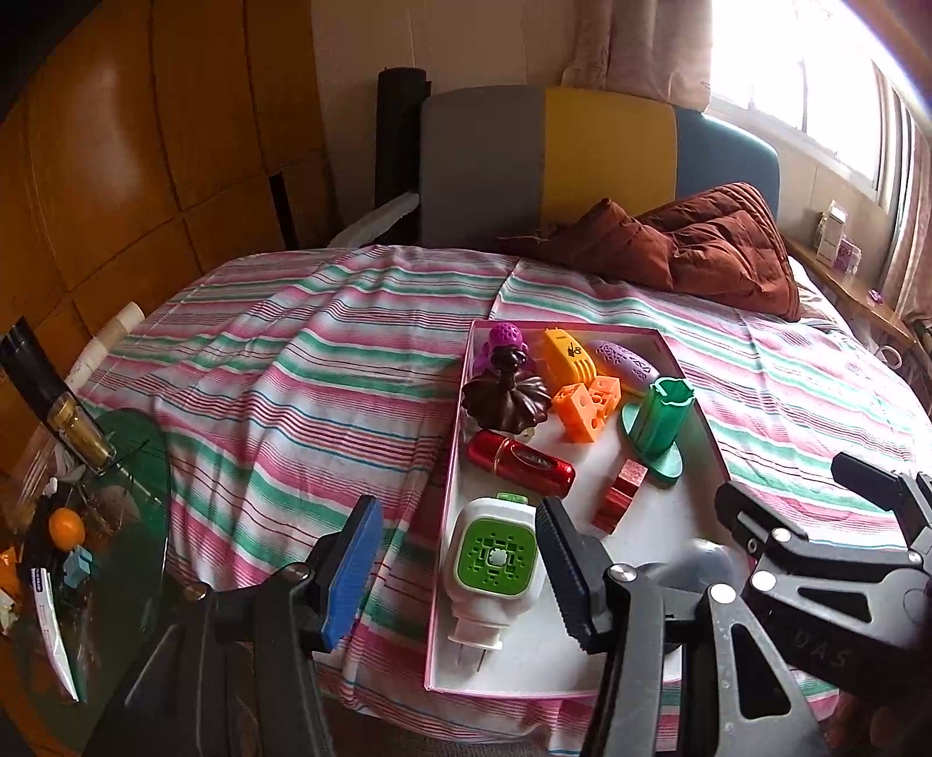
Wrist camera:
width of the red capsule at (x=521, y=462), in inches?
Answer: About 1.0 in across.
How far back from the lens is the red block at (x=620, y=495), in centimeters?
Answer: The red block at (x=620, y=495) sits about 18.7 cm away.
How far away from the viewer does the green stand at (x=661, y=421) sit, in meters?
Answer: Roughly 0.213 m from the viewpoint.
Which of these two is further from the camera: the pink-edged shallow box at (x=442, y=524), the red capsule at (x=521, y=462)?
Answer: The farther one is the red capsule.
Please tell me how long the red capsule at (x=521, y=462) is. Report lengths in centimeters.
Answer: It comes to about 7.2 cm.
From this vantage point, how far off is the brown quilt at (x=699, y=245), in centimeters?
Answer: 42.5 cm or so.
